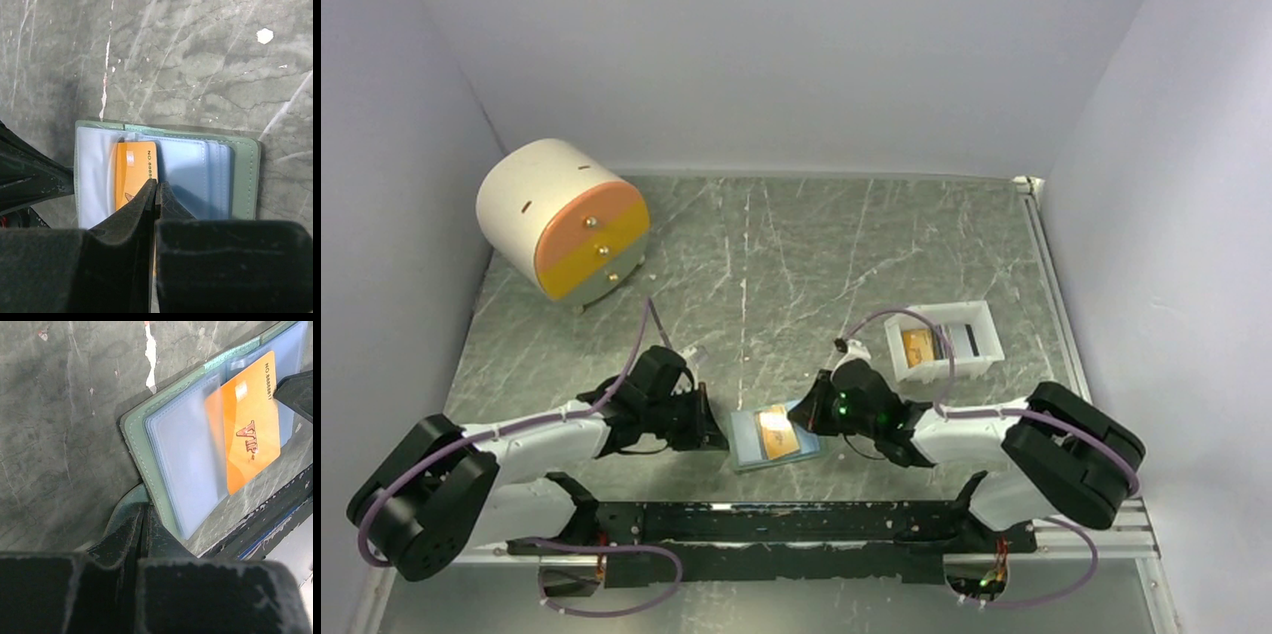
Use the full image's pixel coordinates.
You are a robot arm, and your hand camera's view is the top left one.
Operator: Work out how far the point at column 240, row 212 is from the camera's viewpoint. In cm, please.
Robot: 13.2 cm.
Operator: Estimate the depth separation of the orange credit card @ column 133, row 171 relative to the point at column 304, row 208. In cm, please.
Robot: 6.0 cm.
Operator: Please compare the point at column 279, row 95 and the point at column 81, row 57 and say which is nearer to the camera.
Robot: The point at column 279, row 95.
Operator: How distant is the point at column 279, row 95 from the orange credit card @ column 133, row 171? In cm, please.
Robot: 10.1 cm.
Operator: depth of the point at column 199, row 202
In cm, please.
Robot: 14.1 cm.
